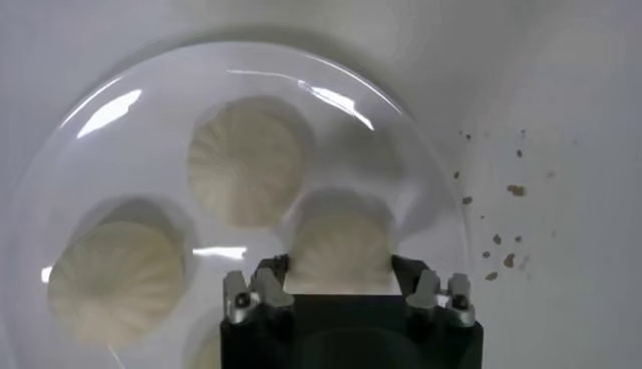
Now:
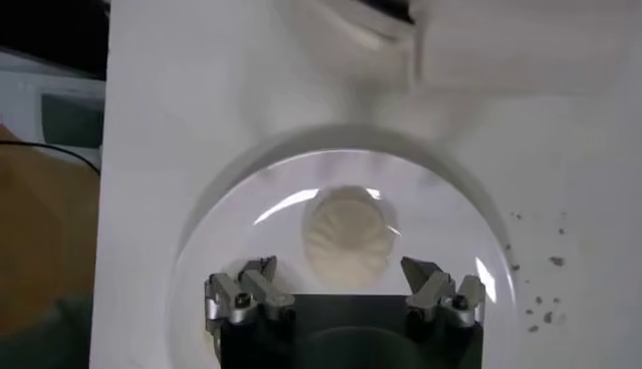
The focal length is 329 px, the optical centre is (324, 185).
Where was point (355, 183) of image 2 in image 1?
[257, 93]
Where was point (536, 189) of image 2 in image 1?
[487, 102]
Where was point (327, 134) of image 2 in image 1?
[224, 37]
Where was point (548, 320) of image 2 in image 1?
[510, 264]
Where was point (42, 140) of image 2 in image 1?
out of view
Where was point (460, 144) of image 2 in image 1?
[392, 48]
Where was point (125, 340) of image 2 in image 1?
out of view
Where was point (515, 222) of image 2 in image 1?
[464, 143]
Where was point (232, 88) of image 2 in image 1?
out of view
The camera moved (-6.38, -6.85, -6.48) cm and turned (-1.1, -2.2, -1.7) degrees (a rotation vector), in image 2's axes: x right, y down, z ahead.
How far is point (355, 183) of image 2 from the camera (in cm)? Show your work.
In image 1: (257, 93)
Lens distortion: small
With the camera's turn undone = (257, 93) rotated by (1.1, 2.2, 1.7) degrees = (273, 85)
Shift in y = 85 - 183 = -98 px
Pixels from centre = 85 - 185 = -100 px
Depth = (focal length × move down - pixels from centre × move ahead) / shift = (329 × (-6.85) - (-100) × (-6.48)) / (-98) = (-2253.65 - 648) / (-98) = -2901.65 / (-98) = 29.6 cm
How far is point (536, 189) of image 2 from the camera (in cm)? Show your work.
In image 1: (487, 102)
Lens distortion: small
With the camera's turn undone = (487, 102) rotated by (1.1, 2.2, 1.7) degrees = (506, 99)
Shift in y = 99 - 189 = -90 px
Pixels from centre = 99 - 185 = -86 px
Depth = (focal length × move down - pixels from centre × move ahead) / shift = (329 × (-6.85) - (-86) × (-6.48)) / (-90) = (-2253.65 - 557.28) / (-90) = -2810.93 / (-90) = 31.2 cm
